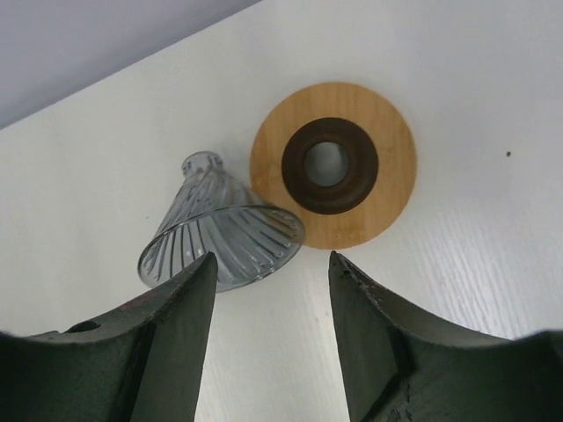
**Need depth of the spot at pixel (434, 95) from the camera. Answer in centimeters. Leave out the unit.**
23.9

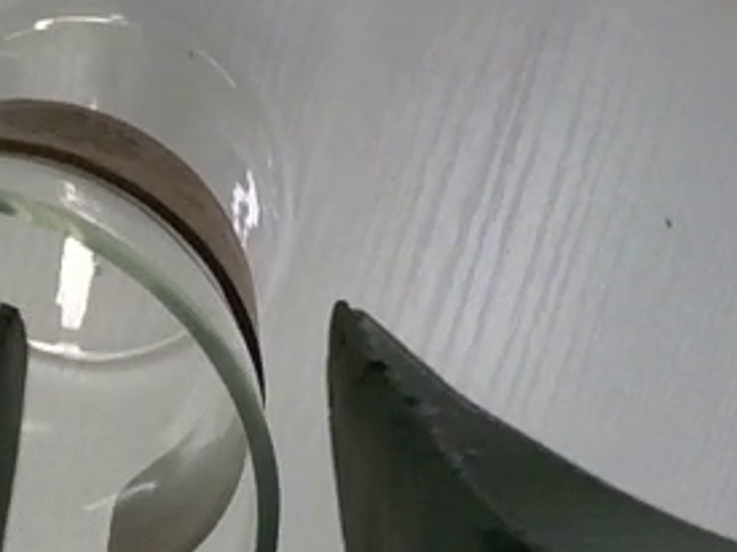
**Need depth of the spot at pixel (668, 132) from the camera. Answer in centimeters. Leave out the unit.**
24.3

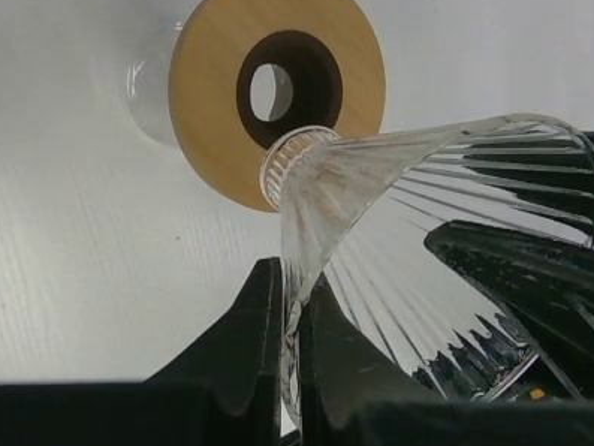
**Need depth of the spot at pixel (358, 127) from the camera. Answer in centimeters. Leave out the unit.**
31.6

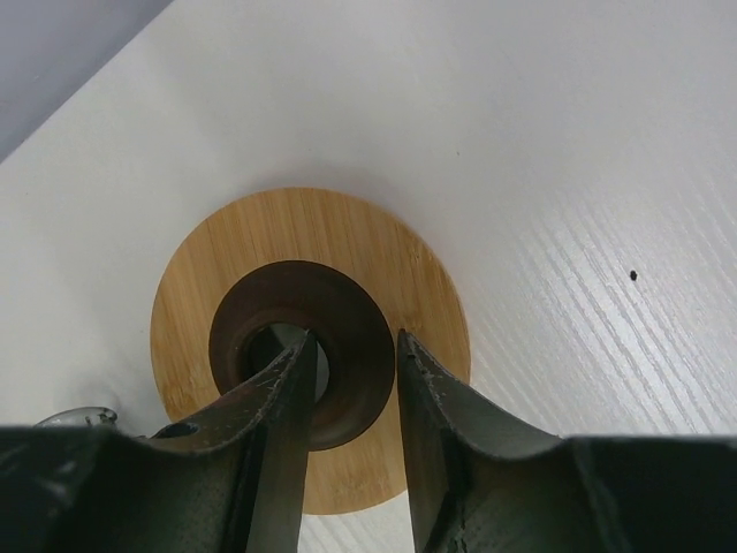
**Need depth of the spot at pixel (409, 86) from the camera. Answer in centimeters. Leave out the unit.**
15.4

